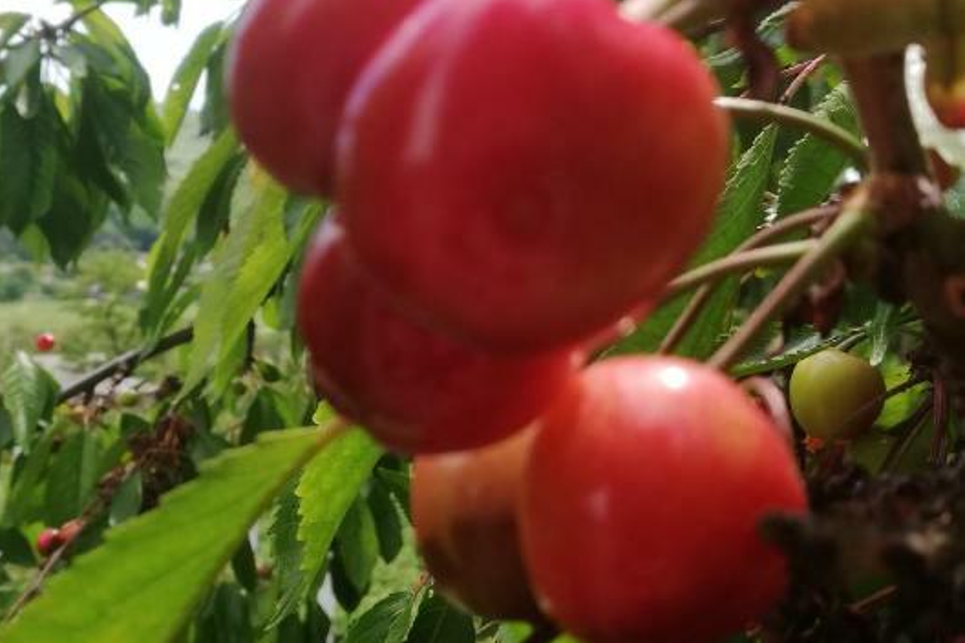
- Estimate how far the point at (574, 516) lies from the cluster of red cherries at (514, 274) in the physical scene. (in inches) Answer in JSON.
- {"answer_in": 0.7}
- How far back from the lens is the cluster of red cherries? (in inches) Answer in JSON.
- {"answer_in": 4.8}
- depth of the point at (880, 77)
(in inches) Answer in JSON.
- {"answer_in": 5.4}
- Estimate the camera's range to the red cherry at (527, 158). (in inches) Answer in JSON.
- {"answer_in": 4.8}
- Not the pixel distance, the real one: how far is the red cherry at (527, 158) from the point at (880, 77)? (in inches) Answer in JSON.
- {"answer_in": 1.2}
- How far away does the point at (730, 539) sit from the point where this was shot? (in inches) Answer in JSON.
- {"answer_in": 5.2}
